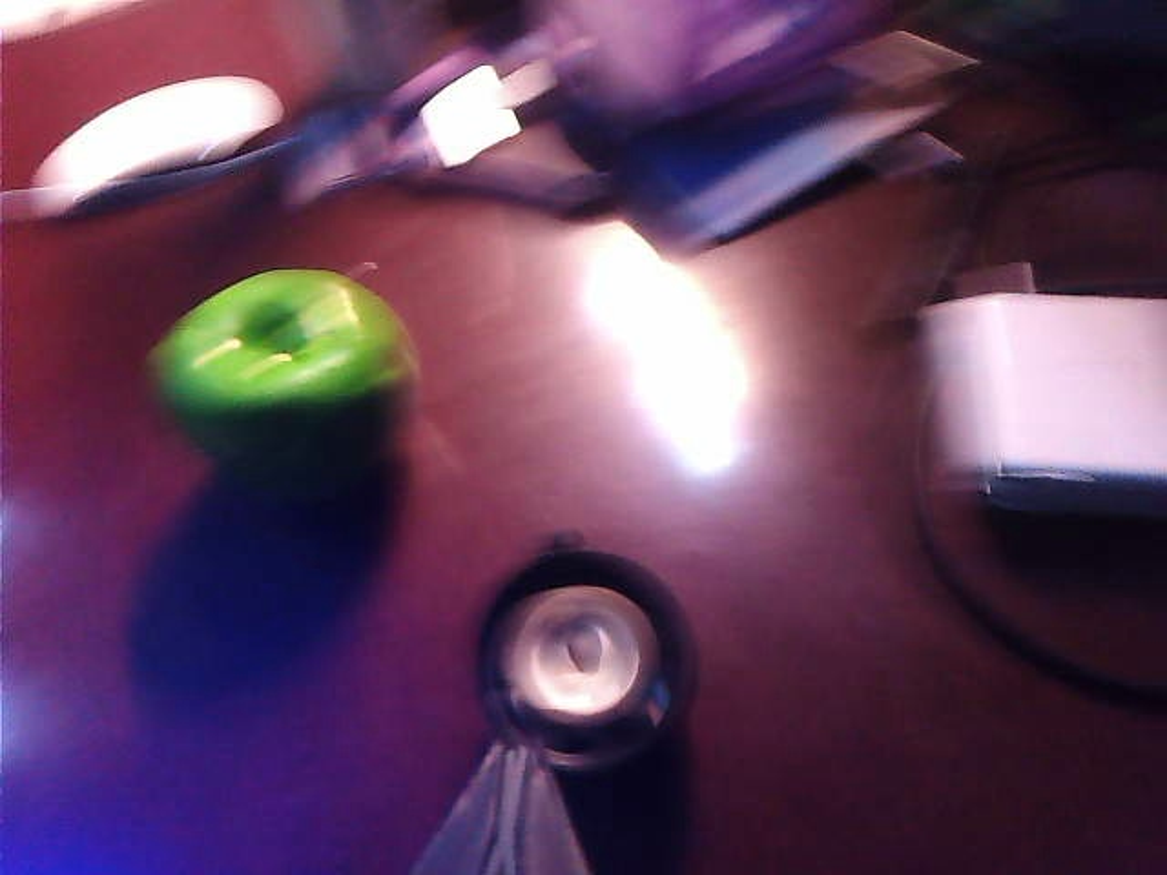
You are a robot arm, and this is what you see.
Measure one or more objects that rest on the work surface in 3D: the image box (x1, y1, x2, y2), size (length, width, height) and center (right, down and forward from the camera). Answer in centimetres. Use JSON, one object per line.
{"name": "green apple", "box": [151, 270, 416, 496], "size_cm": [8.0, 6.3, 6.9], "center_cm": [-10.3, -1.4, 31.5]}

